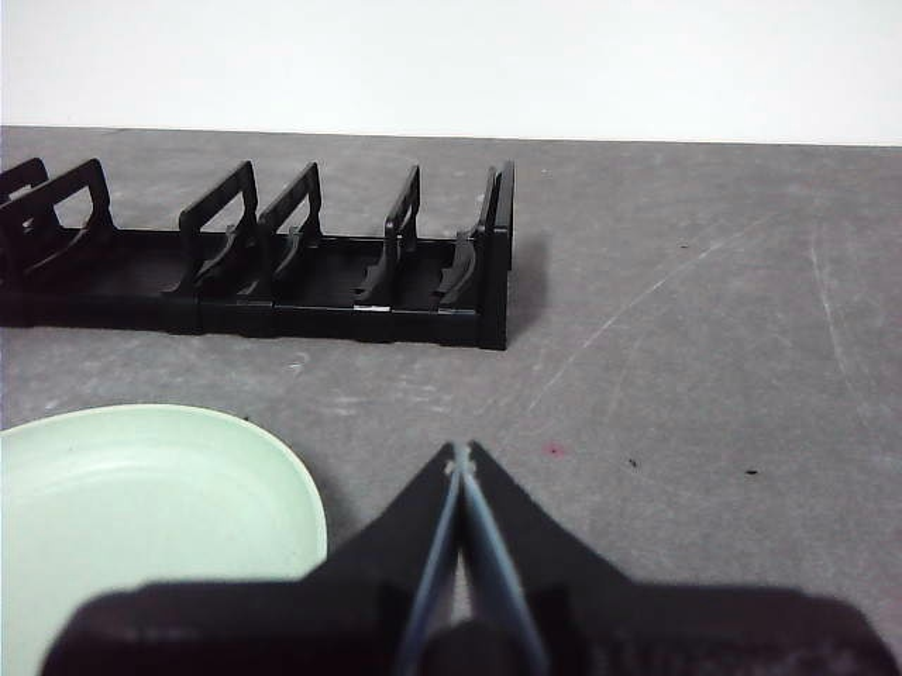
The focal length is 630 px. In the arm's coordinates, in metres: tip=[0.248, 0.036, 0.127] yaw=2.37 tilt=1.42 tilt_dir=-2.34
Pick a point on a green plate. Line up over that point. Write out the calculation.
Green plate: at (143, 528)
Where the gripper would land: below the picture
Error right in the picture ≈ -0.131 m
Error up in the picture ≈ 0.090 m
Picture right, in the arm's axes = (cos(yaw), sin(yaw)) = (cos(2.37), sin(2.37)) = (-0.717, 0.697)
Picture up, in the arm's axes = (-sin(yaw), cos(yaw)) = (-0.697, -0.717)
Move = error right × picture right + error up × picture up = -0.131 × (-0.717, 0.697) + 0.090 × (-0.697, -0.717) = (0.031, -0.156) m
New position = tip + move = (0.248, 0.036) + (0.031, -0.156) = (0.279, -0.120) m
Distance to move = √(0.031² + (-0.156)²) = 0.159 m
Lined up before the move (within 0.02 m)? 0.159 ≥ 0.02, so no
